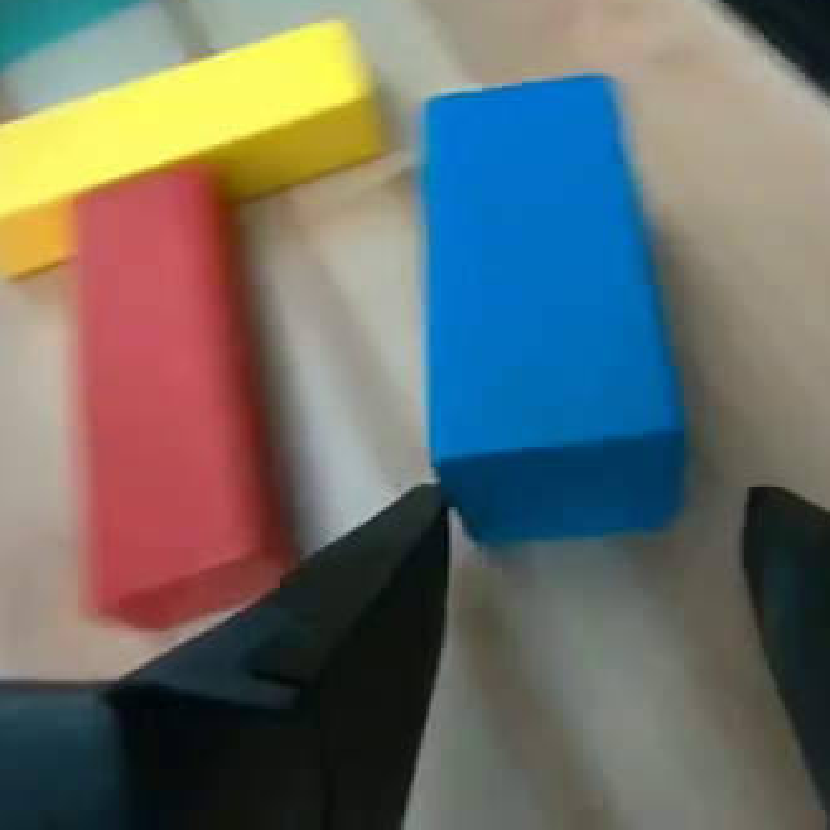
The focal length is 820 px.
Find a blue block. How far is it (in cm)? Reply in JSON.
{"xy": [553, 379], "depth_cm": 9.8}
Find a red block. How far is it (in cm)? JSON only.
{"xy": [187, 541], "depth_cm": 10.7}
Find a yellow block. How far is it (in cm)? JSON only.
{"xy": [261, 112], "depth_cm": 14.6}
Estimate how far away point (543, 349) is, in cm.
9.9
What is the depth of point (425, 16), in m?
0.18
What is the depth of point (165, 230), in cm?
13.5
